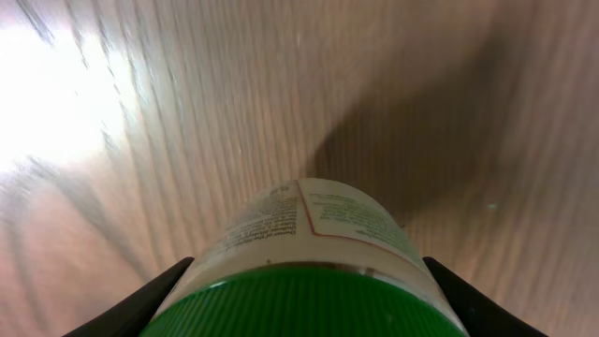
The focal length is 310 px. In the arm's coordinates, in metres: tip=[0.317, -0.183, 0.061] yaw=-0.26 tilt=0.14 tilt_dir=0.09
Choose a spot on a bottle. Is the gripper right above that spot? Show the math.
Bottle: pixel (314, 226)
Where the gripper would land: (282, 179)
Gap right in the picture ~ 0.002 m
Gap up in the picture ~ 0.027 m, ignoring height (the point only appears below the landing spot because of the viewpoint)
Picture right, in the arm's axes = (cos(yaw), sin(yaw)) = (cos(-0.26), sin(-0.26)) = (0.966, -0.257)
Picture up, in the arm's axes = (-sin(yaw), cos(yaw)) = (0.257, 0.966)
Move = gap right * picture right + gap up * picture up = 0.002 * (0.966, -0.257) + 0.027 * (0.257, 0.966) = (0.009, 0.026) m
Goal = tip + move = (0.317, -0.183) + (0.009, 0.026) = (0.326, -0.157) m
Distance to move = sqrt(0.009**2 + 0.026**2) = 0.028 m
Lined up (within 0.02 m)? 0.028 >= 0.02, so no
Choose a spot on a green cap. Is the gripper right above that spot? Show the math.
Green cap: pixel (309, 304)
Where the gripper would land: (282, 179)
Gap right in the picture ~ -0.003 m
Gap up in the picture ~ 0.027 m, ignoring height (the point only appears below the landing spot because of the viewpoint)
Picture right, in the arm's axes = (cos(yaw), sin(yaw)) = (cos(-0.26), sin(-0.26)) = (0.966, -0.257)
Picture up, in the arm's axes = (-sin(yaw), cos(yaw)) = (0.257, 0.966)
Move = gap right * picture right + gap up * picture up = -0.003 * (0.966, -0.257) + 0.027 * (0.257, 0.966) = (0.004, 0.027) m
Goal = tip + move = (0.317, -0.183) + (0.004, 0.027) = (0.321, -0.156) m
Distance to move = sqrt(0.004**2 + 0.027**2) = 0.027 m
Lined up (within 0.02 m)? 0.027 >= 0.02, so no
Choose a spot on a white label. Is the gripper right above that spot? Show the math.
White label: pixel (345, 212)
Where the gripper would land: (282, 179)
Gap right in the picture ~ 0.012 m
Gap up in the picture ~ 0.024 m, ignoring height (the point only appears below the landing spot because of the viewpoint)
Picture right, in the arm's axes = (cos(yaw), sin(yaw)) = (cos(-0.26), sin(-0.26)) = (0.966, -0.257)
Picture up, in the arm's axes = (-sin(yaw), cos(yaw)) = (0.257, 0.966)
Move = gap right * picture right + gap up * picture up = 0.012 * (0.966, -0.257) + 0.024 * (0.257, 0.966) = (0.018, 0.020) m
Goal = tip + move = (0.317, -0.183) + (0.018, 0.020) = (0.335, -0.163) m
Distance to move = sqrt(0.018**2 + 0.020**2) = 0.027 m
Lined up (within 0.02 m)? 0.027 >= 0.02, so no
